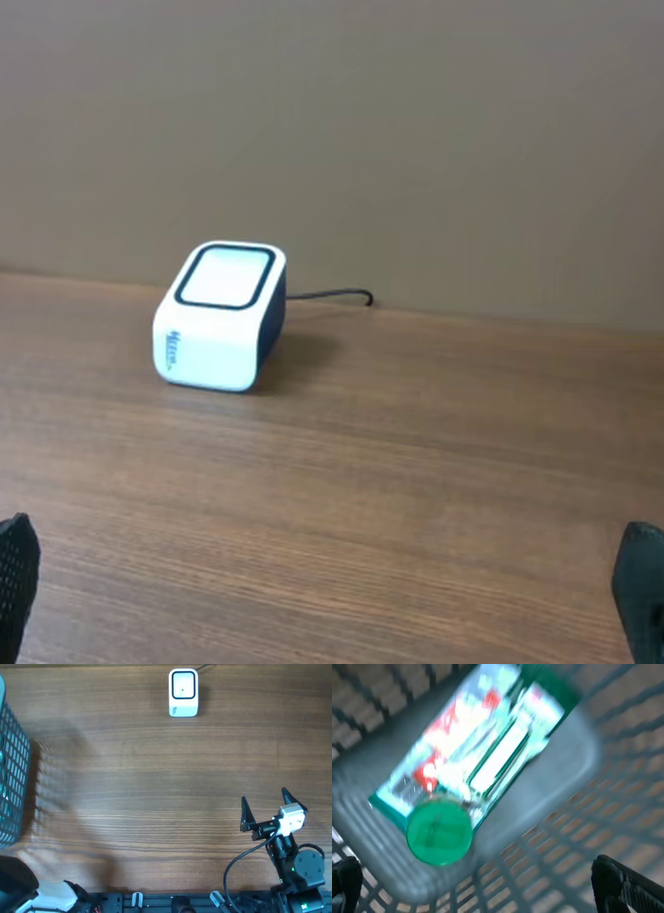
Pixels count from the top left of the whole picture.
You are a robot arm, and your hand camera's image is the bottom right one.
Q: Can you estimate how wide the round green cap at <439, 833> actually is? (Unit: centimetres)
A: I'd say 6.6 centimeters.
